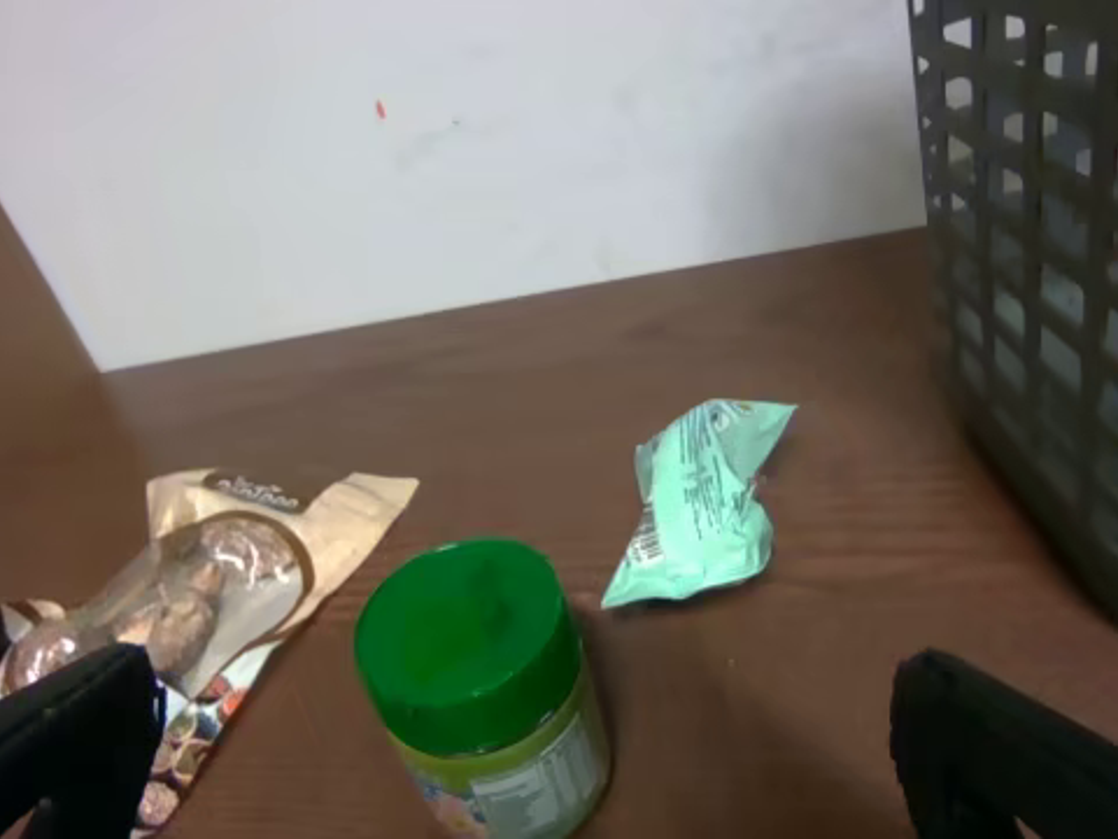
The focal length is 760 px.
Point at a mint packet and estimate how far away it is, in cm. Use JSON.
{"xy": [699, 544], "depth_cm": 29.2}
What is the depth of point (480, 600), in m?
0.232
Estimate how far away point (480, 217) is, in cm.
60.5
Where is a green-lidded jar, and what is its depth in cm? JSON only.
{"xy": [473, 667], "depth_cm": 21.1}
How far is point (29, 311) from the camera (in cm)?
66.1
